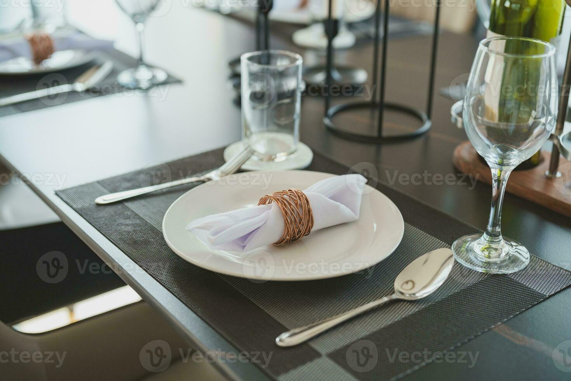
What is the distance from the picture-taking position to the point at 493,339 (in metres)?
0.50

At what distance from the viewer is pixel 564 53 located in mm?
1624

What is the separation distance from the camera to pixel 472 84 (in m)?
0.55

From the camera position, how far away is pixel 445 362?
474 millimetres

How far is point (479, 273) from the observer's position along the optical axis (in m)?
0.58

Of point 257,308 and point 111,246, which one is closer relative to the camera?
point 257,308

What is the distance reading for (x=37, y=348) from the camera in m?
0.72

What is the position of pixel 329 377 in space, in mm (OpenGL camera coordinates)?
(34, -146, -450)

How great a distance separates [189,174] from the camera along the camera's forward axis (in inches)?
32.0

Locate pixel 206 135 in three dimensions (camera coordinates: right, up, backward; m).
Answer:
(-0.13, 0.09, -0.97)

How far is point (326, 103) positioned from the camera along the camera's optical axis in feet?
3.35

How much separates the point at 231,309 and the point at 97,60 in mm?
924

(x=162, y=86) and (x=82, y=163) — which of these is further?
(x=162, y=86)

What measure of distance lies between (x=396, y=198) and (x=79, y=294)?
440 millimetres

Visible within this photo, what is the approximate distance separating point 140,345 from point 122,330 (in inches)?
1.1

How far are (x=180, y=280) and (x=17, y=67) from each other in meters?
0.84

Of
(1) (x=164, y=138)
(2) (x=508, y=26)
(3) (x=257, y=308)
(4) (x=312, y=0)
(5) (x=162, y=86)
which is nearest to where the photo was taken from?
(3) (x=257, y=308)

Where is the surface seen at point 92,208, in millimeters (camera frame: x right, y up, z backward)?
(-239, -23, -712)

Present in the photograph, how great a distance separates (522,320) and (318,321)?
189mm

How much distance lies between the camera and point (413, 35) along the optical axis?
1485 millimetres

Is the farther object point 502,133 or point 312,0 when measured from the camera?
point 312,0

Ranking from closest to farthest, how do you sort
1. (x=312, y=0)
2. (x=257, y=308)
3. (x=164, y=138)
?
(x=257, y=308) → (x=164, y=138) → (x=312, y=0)

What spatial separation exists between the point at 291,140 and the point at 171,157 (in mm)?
188
